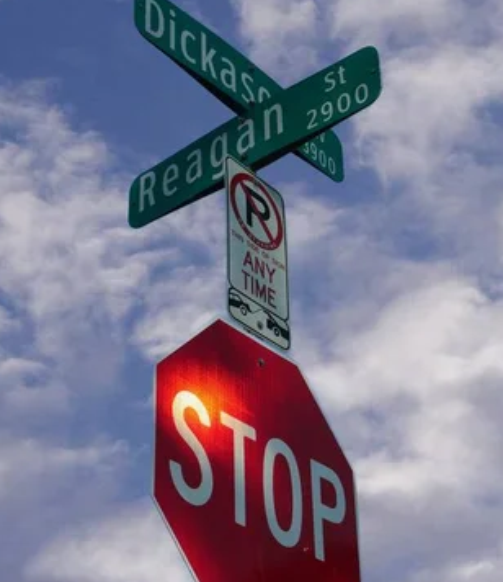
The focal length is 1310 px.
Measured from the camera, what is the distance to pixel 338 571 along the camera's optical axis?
5.10 m

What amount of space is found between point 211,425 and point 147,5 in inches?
93.5

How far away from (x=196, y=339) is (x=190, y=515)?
2.42 feet

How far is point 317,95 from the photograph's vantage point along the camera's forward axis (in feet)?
20.2

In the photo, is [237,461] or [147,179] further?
[147,179]

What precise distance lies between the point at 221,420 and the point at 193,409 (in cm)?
15

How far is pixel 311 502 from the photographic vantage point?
5.13 meters

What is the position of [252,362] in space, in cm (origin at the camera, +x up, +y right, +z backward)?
(-28, 0, -520)

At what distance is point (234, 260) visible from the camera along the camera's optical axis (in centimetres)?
554

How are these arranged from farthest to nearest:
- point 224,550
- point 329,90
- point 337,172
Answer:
point 337,172
point 329,90
point 224,550

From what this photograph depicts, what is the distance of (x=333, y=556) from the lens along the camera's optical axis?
5.11m

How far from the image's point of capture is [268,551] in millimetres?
4783

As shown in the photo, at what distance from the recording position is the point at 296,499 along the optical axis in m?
5.06

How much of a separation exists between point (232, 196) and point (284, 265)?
15.8 inches

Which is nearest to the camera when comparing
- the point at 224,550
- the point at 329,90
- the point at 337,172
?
the point at 224,550

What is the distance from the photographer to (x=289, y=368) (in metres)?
5.42

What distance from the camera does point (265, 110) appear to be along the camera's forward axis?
629 centimetres

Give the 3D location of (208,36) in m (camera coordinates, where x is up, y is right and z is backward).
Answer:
(1.27, -0.22, -6.52)

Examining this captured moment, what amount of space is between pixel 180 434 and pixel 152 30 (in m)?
2.34

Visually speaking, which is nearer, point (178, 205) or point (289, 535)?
point (289, 535)

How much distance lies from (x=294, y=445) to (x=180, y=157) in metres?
1.92

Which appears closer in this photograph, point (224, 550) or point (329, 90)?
point (224, 550)

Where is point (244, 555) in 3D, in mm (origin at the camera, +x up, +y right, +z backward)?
(-931, -25, -4668)
